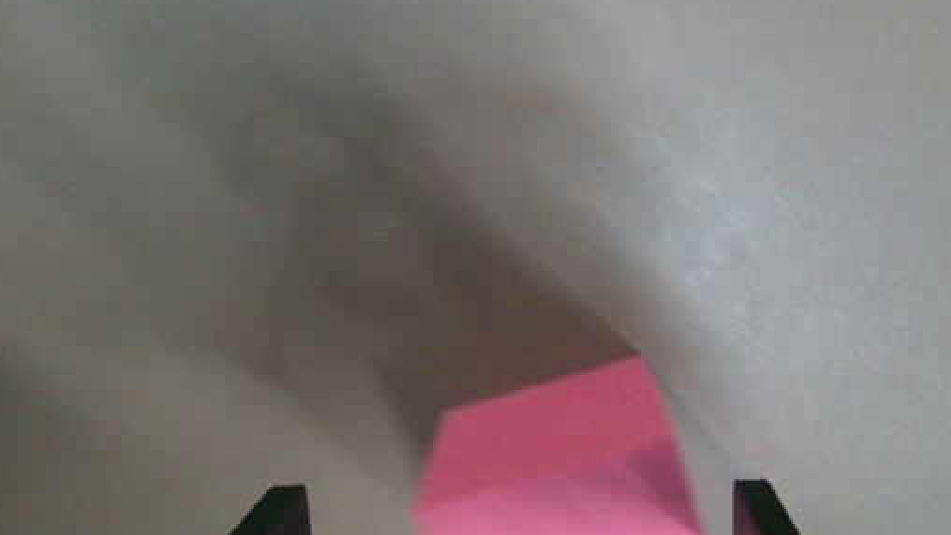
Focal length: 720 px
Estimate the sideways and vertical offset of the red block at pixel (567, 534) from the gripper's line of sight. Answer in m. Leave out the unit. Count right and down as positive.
[0.01, 0.00]

